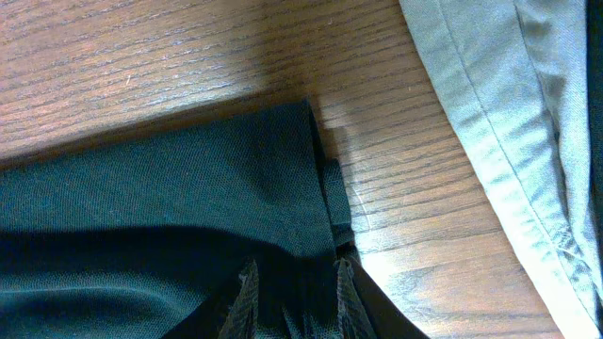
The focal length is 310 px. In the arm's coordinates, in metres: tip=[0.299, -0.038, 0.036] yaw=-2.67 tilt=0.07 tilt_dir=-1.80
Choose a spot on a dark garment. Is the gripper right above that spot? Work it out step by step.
Dark garment: pixel (174, 231)
Going straight down, the gripper lands at: (295, 220)
Gap right in the picture ≈ -0.054 m
Gap up in the picture ≈ -0.009 m
Picture right, in the arm's axes = (cos(yaw), sin(yaw)) = (cos(-2.67), sin(-2.67)) = (-0.891, -0.454)
Picture up, in the arm's axes = (-sin(yaw), cos(yaw)) = (0.454, -0.891)
Move = gap right * picture right + gap up * picture up = -0.054 * (-0.891, -0.454) + (-0.009) * (0.454, -0.891) = (0.044, 0.033) m
Target = tip + move = (0.299, -0.038) + (0.044, 0.033) = (0.343, -0.005) m
Distance to move = sqrt(0.044^2 + 0.033^2) = 0.055 m
Lined up (within 0.02 m)? 0.055 >= 0.02, so no
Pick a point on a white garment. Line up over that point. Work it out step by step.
White garment: pixel (501, 47)
Going straight down, the gripper lands at: (295, 220)
Gap right in the picture ≈ 0.075 m
Gap up in the picture ≈ 0.067 m
Picture right, in the arm's axes = (cos(yaw), sin(yaw)) = (cos(-2.67), sin(-2.67)) = (-0.891, -0.454)
Picture up, in the arm's axes = (-sin(yaw), cos(yaw)) = (0.454, -0.891)
Move = gap right * picture right + gap up * picture up = 0.075 * (-0.891, -0.454) + 0.067 * (0.454, -0.891) = (-0.036, -0.094) m
Target = tip + move = (0.299, -0.038) + (-0.036, -0.094) = (0.263, -0.132) m
Distance to move = sqrt((-0.036)^2 + (-0.094)^2) = 0.101 m
Lined up already (within 0.02 m)? 0.101 >= 0.02, so no
